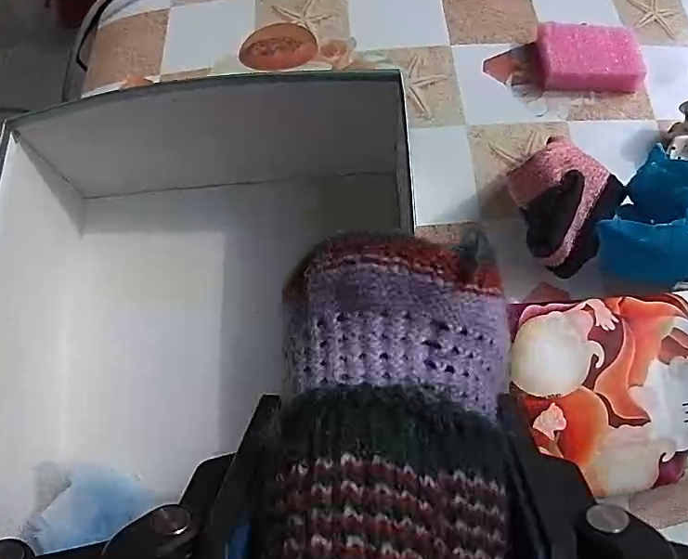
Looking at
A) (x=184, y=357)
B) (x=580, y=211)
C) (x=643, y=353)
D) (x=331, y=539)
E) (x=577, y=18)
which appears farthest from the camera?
(x=577, y=18)

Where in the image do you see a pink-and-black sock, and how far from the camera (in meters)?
(564, 201), 0.270 meters

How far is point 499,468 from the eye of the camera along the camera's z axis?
0.281 ft

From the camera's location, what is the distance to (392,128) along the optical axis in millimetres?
278

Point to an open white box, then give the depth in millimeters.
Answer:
(139, 285), 321 millimeters

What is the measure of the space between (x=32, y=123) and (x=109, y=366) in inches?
5.59

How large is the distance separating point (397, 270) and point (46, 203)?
26.7 cm

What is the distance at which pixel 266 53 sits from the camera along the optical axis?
1.182 feet

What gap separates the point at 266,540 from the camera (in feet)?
0.25

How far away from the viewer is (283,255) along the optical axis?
1.045 ft

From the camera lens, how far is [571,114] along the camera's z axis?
1.090 ft

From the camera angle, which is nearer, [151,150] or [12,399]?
[12,399]

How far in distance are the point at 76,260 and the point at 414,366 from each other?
0.30 meters

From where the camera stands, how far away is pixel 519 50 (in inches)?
13.67

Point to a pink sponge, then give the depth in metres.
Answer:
(590, 58), 0.320 metres

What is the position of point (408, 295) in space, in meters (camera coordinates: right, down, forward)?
(0.011, 0.003, 0.095)

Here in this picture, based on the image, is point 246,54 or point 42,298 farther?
point 246,54

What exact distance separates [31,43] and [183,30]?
0.99m

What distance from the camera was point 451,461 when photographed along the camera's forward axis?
0.08 meters

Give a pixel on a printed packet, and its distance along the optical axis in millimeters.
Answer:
[642,387], 224 millimeters

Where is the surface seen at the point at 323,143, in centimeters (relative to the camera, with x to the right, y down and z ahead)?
(-1.1, -7.1, 29.5)
